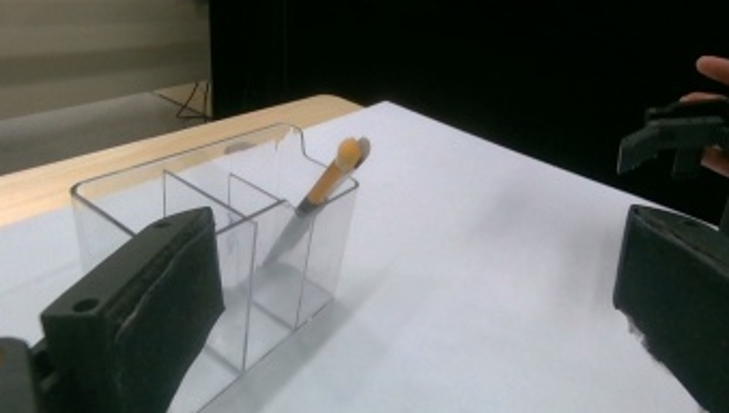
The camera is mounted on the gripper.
Question: For this photo, is point (629, 151) or point (469, 192) closer to the camera?
Answer: point (629, 151)

Question: Estimate the distance between the camera and point (108, 241). Measure in centimetres.
Answer: 17.4

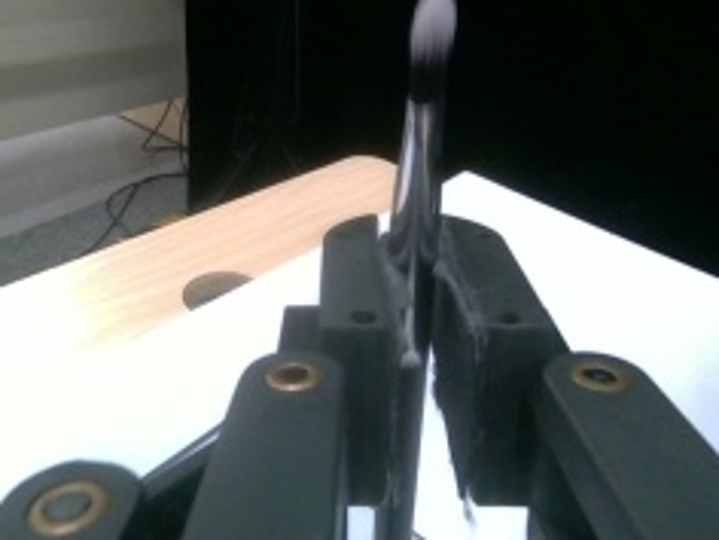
Question: For this photo, is point (373, 459) or point (284, 41) closer to the camera?
Answer: point (373, 459)

Question: Estimate the distance between the camera and point (464, 462). Measure in centimetres.
Answer: 8.4

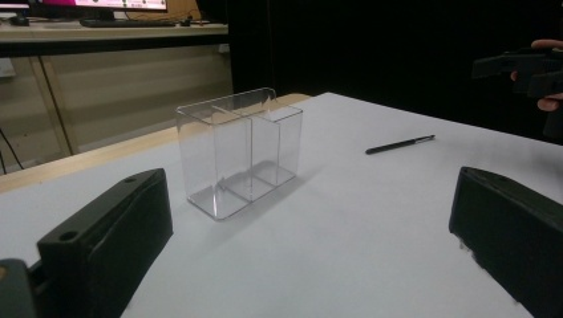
Question: For this photo, is point (141, 43) or point (259, 111) closer to the camera?
Answer: point (259, 111)

Question: Estimate the distance between the camera and point (65, 194). Measure in centimetres.
Answer: 30.6

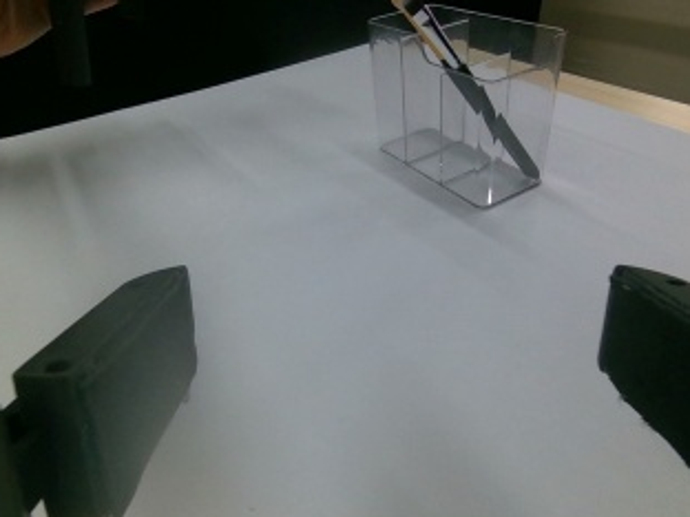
Question: For this photo, is point (335, 82) or point (452, 449) closer to the camera?
Answer: point (452, 449)

Question: Estimate the distance between the camera and point (496, 96). Measure in centimetres.
Answer: 27.0

